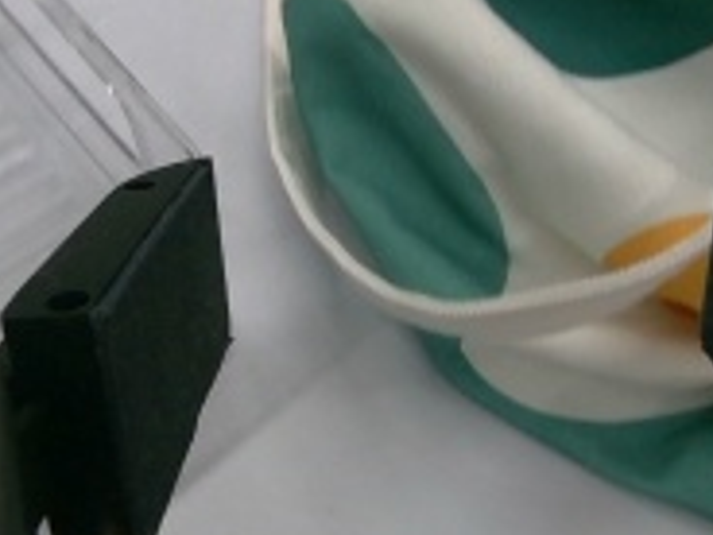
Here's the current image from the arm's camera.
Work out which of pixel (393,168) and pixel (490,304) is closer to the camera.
pixel (490,304)
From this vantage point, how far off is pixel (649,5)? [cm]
24.7
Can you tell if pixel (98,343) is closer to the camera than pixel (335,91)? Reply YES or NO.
YES.
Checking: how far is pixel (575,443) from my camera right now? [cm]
22.3
